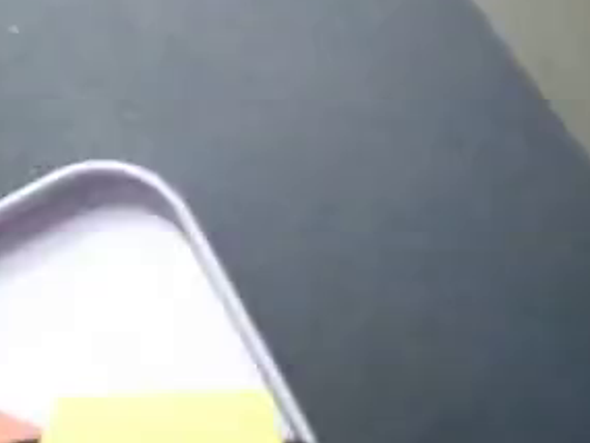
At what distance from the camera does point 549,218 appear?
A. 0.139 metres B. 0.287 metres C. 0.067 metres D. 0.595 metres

A

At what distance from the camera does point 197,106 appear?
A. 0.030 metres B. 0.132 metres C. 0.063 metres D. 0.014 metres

B

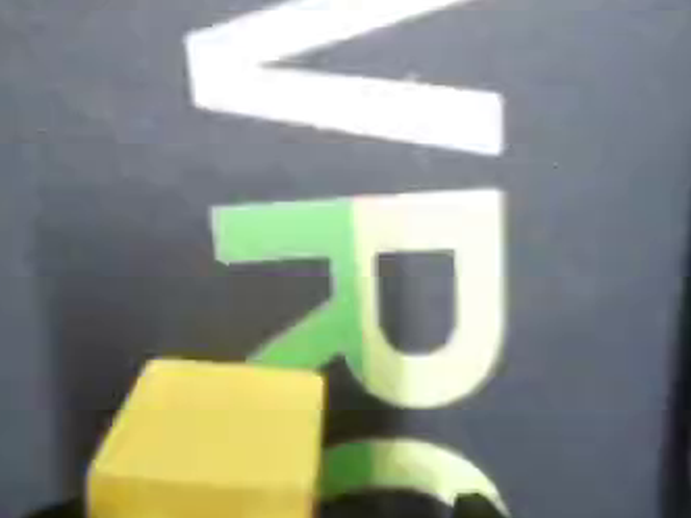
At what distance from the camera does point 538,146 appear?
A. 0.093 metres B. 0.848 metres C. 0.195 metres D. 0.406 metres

A

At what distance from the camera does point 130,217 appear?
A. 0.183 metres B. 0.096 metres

B

